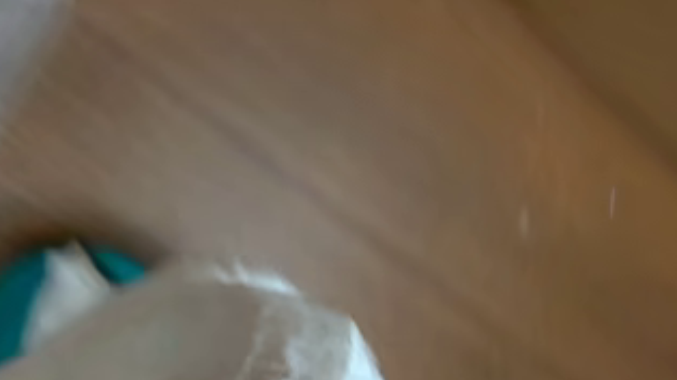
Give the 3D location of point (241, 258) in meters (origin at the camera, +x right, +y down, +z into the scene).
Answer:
(-0.050, 0.035, 0.354)

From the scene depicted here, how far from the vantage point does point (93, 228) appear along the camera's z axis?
328 mm

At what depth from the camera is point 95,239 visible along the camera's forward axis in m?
0.328

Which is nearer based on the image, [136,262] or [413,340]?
[136,262]

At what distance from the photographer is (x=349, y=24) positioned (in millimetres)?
383

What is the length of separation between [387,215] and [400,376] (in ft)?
0.296

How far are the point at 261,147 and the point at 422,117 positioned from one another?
0.095m

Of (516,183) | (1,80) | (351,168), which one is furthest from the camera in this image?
(516,183)

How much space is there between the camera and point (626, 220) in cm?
44.6

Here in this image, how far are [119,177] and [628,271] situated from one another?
1.033 feet

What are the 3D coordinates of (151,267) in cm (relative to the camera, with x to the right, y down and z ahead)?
(-9.2, 3.8, 33.8)

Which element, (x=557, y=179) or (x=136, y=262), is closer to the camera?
(x=136, y=262)

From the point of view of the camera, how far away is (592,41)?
41.4 cm

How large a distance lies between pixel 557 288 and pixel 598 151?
3.51 inches

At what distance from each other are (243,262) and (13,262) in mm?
109

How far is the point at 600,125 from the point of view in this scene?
0.441 meters

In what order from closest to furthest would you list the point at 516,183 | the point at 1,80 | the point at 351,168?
1. the point at 1,80
2. the point at 351,168
3. the point at 516,183

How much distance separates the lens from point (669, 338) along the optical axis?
45.5cm

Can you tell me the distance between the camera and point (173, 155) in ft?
1.131

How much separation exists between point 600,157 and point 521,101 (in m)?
0.066

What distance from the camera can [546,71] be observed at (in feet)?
1.407

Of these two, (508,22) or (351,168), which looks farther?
(508,22)

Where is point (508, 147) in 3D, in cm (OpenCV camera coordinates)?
(9.9, -2.4, 41.6)
